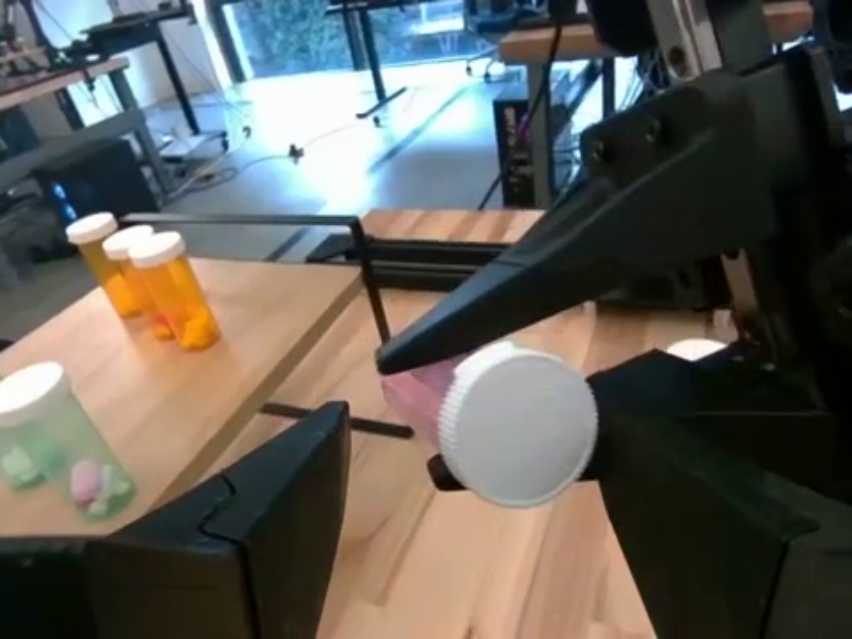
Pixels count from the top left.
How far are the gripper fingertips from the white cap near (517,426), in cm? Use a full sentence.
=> The distance separating the white cap near (517,426) from the fingertips is 1.9 centimeters.
